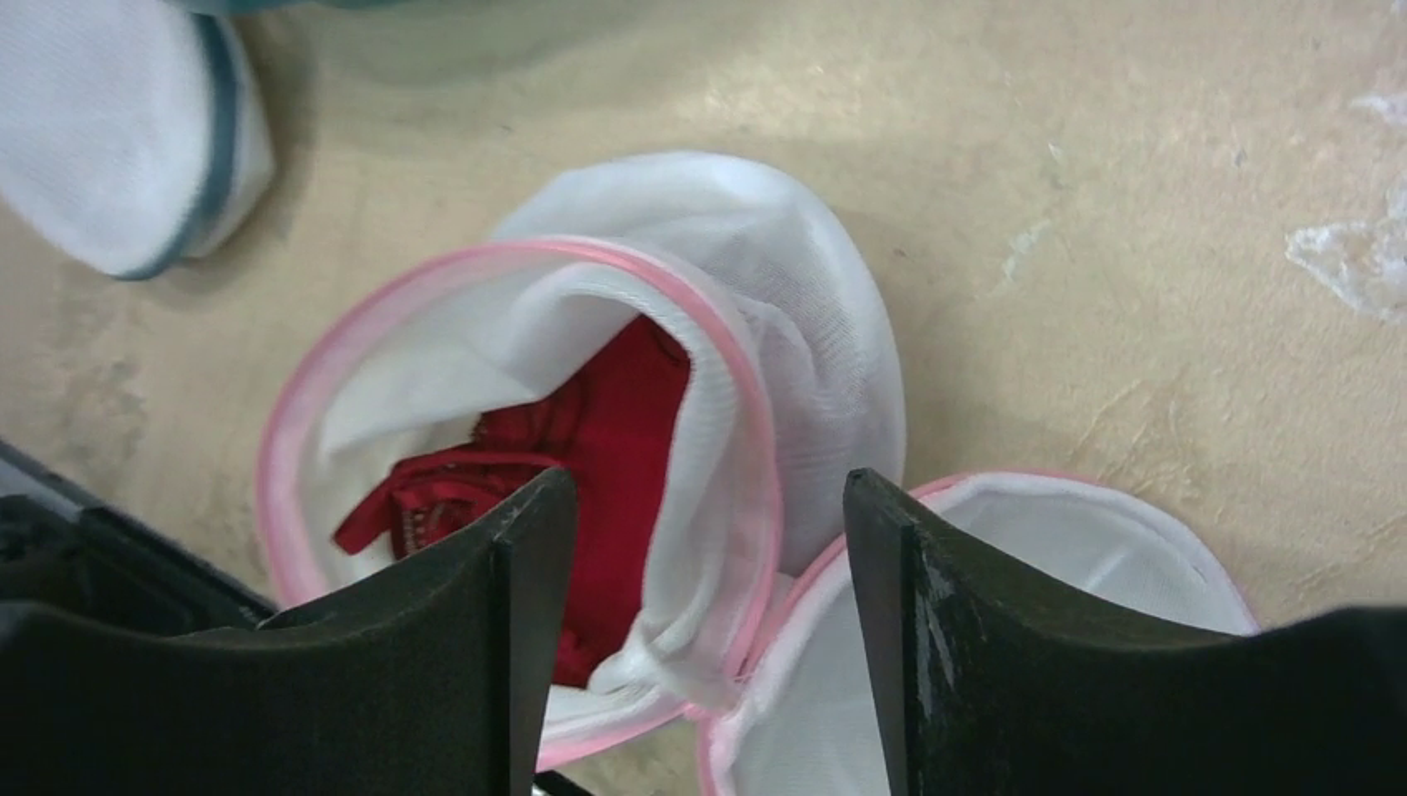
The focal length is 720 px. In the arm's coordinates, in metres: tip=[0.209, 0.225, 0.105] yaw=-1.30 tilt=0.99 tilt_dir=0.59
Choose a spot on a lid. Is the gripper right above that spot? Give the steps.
Lid: at (133, 136)
Where the gripper would land: (743, 478)
Offset right in the picture: about -0.335 m
Offset up in the picture: about 0.150 m
Picture right, in the arm's axes = (cos(yaw), sin(yaw)) = (cos(-1.30), sin(-1.30)) = (0.267, -0.964)
Picture up, in the arm's axes = (-sin(yaw), cos(yaw)) = (0.964, 0.267)
Move = offset right * picture right + offset up * picture up = -0.335 * (0.267, -0.964) + 0.150 * (0.964, 0.267) = (0.055, 0.363) m
New position = tip + move = (0.209, 0.225) + (0.055, 0.363) = (0.264, 0.588) m
Length of the move = sqrt(0.055^2 + 0.363^2) = 0.367 m
Lined up (within 0.02 m)? 0.367 >= 0.02, so no
